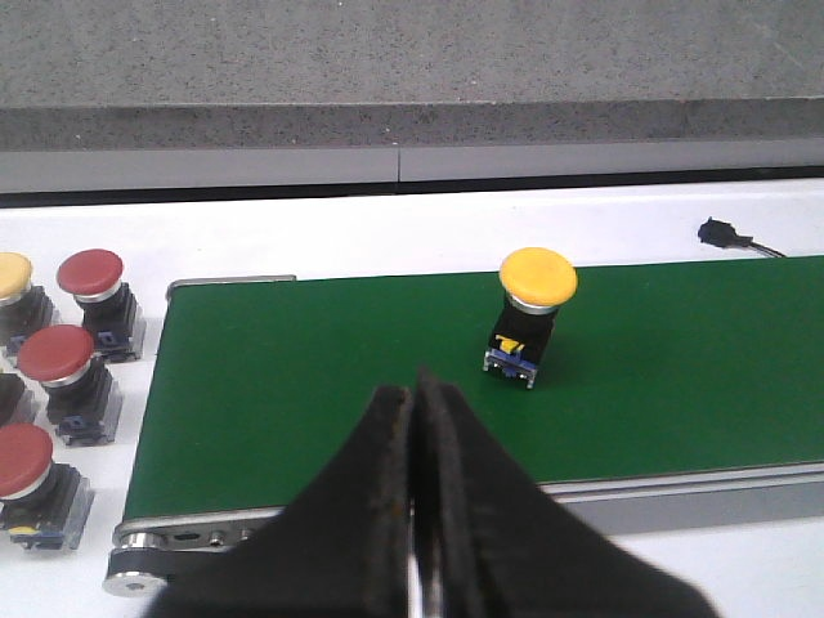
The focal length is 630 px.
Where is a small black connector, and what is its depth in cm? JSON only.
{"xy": [724, 232], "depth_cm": 55.0}
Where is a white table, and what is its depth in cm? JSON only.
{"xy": [388, 232], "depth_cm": 54.4}
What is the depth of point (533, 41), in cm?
59.5
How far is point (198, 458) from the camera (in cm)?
32.0
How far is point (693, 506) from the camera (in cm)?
36.0
